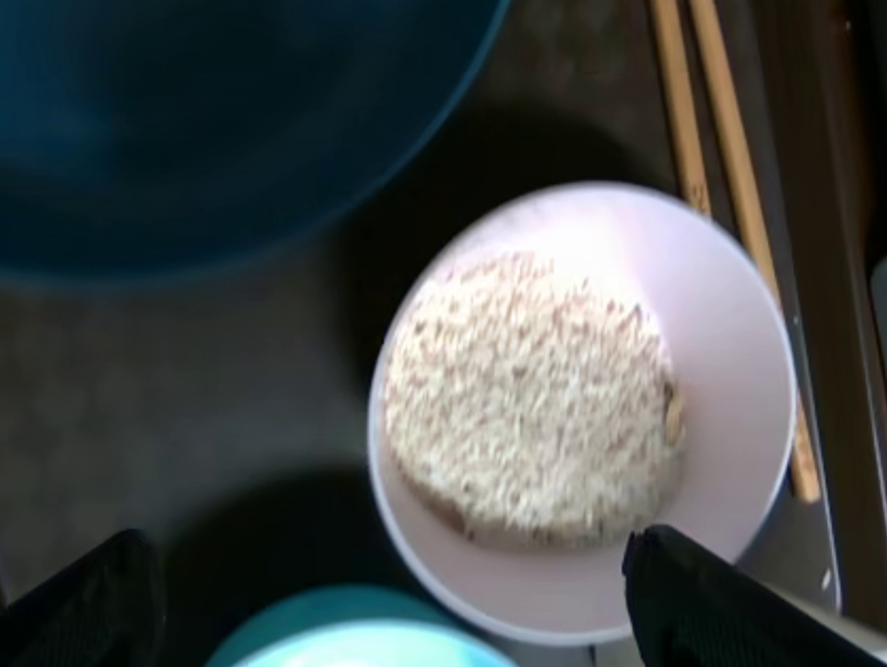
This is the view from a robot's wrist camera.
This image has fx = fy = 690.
How far should the end effector advance along its axis to be level with the big round blue plate near (51, 107) in cm? Return JSON.
Answer:
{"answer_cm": 12.7}
can u tell if the big round blue plate near (51, 107) is left or right of gripper
Return JSON.
Answer:
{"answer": "left"}
Seen from my wrist camera, is the big round blue plate near (51, 107) above or below my line, and how far in cm? Return JSON. Positive means down.
Answer:
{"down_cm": -4.1}
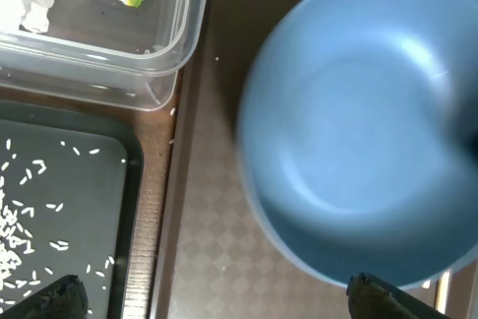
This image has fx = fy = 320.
How far should the end effector advance along its axis to be level with the light blue bowl near (377, 202) in cm? Return JSON.
Answer:
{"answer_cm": 14.9}
can u tell if the light blue bowl near (377, 202) is left or right of gripper
Return JSON.
Answer:
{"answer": "right"}
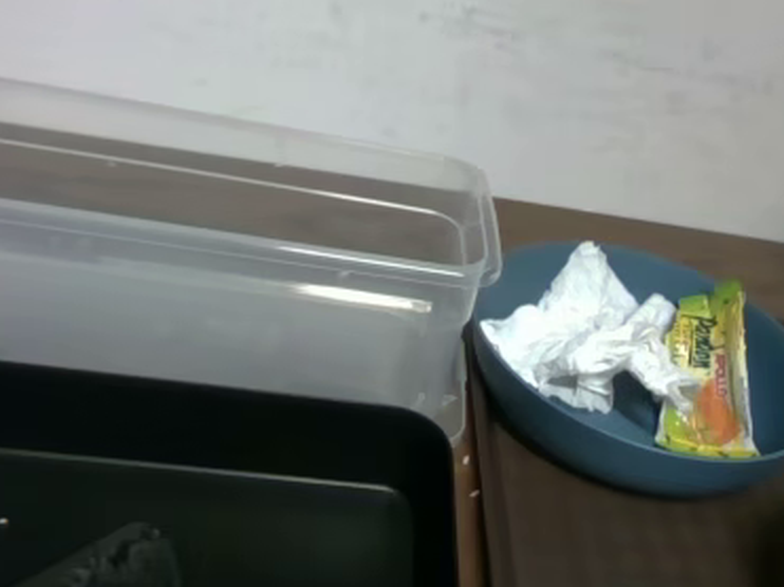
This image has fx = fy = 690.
How far should the end effector advance along its axis to be level with the yellow-green snack wrapper near (704, 336) in cm? Return JSON.
Answer:
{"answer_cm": 31.1}
can u tell if the yellow-green snack wrapper near (704, 336) is left or right of gripper
Return JSON.
Answer:
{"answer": "right"}
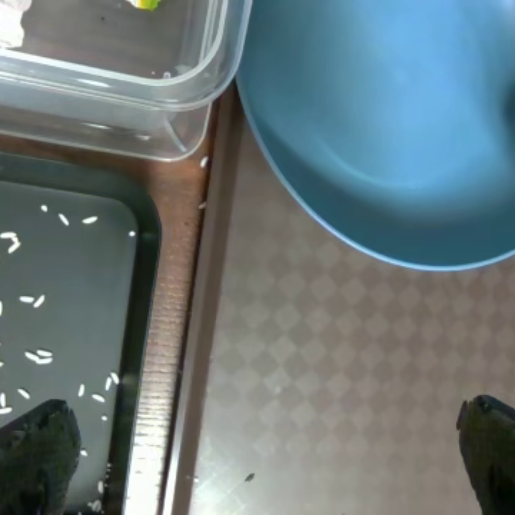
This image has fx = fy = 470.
How far should the end effector advance along its axis to be level with the light blue bowl near (412, 95) in cm? Return JSON.
Answer:
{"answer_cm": 20.2}
can u tell if the light blue bowl near (412, 95) is left or right of gripper
Return JSON.
Answer:
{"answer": "right"}
